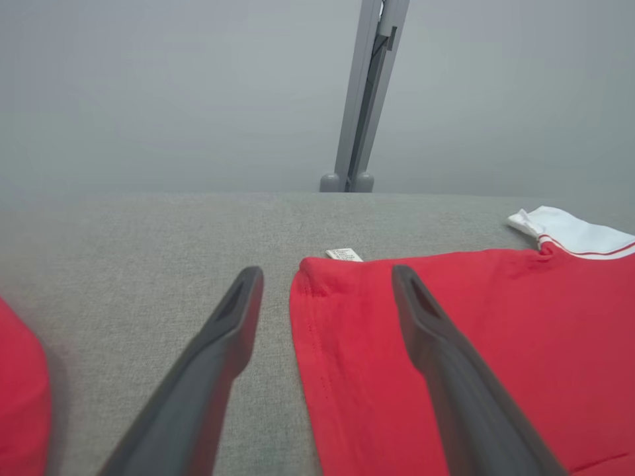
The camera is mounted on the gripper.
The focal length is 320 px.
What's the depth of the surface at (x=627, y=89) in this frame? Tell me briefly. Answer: 61 centimeters from the camera.
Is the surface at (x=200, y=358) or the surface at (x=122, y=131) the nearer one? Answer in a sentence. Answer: The surface at (x=200, y=358) is the nearer one.
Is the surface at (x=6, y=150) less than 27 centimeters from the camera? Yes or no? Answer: No
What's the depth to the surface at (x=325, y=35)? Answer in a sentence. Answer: The depth is 50 centimeters.
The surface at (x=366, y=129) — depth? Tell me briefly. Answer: Close to 62 centimeters.
